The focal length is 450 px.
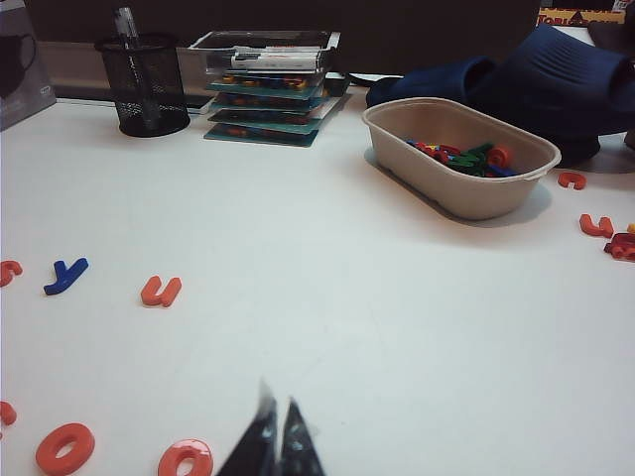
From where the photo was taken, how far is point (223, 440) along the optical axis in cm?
22.6

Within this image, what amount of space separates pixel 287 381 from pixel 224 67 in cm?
43.6

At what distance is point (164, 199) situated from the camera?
41.8cm

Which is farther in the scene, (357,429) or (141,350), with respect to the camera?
(141,350)

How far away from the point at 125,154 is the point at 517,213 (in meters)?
0.407

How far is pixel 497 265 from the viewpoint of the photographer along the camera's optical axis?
33.8 cm

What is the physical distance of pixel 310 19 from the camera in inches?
25.11

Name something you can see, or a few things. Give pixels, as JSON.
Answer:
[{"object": "orange ring", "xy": [185, 460]}]

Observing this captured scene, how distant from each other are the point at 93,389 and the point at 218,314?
0.081m

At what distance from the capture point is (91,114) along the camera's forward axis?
601mm

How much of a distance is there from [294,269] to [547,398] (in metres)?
0.180

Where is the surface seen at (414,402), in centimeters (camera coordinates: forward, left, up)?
(24.3, -4.9, -8.9)

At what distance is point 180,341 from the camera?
27.8 centimetres

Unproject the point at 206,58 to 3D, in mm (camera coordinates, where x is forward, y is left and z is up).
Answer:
(552, 142, 218)

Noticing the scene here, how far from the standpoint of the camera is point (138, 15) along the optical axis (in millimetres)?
690

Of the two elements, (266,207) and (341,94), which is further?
(341,94)

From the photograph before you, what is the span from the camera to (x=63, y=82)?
0.724m

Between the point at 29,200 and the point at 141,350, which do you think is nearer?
the point at 141,350
